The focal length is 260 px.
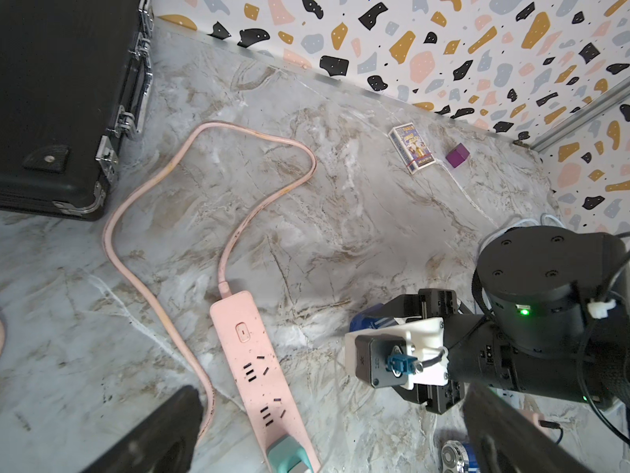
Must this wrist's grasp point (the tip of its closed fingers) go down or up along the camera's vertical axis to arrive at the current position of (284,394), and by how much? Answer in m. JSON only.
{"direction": "down", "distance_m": 0.095}

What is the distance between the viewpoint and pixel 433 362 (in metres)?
0.204

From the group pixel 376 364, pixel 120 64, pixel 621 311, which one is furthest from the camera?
pixel 120 64

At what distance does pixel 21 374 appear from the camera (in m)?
0.230

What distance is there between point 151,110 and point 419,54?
466 millimetres

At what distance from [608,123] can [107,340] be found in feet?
3.443

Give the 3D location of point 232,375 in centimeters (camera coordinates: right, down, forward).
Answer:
(-8.1, 12.9, 26.4)

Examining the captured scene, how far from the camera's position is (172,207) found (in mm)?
318

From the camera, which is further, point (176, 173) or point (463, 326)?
point (176, 173)

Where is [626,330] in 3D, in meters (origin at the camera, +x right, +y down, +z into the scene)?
(0.163, 0.046, 0.125)

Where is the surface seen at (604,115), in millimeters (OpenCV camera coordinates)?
(726, -284, 625)

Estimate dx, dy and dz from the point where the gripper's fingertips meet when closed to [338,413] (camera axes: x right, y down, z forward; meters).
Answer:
(0.022, 0.140, 0.209)

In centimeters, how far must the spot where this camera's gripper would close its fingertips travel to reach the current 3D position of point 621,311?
15.3

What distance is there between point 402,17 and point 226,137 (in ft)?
1.144

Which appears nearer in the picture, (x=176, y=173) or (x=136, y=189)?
(x=136, y=189)

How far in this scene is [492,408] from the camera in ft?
0.237

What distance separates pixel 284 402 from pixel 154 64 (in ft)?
1.395

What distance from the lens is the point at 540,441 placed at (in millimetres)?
59

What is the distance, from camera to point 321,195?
1.312 ft

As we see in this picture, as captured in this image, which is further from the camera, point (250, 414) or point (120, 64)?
point (120, 64)

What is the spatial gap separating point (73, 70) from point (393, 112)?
0.477 m

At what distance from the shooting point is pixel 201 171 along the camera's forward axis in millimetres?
345

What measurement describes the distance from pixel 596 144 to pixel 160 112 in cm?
95.8

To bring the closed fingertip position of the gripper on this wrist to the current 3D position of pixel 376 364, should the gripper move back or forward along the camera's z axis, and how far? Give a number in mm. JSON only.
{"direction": "forward", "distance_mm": 96}

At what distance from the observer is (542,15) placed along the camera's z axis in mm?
451

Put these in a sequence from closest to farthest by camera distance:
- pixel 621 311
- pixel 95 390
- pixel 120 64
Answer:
pixel 621 311 < pixel 95 390 < pixel 120 64

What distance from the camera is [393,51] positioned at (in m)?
0.494
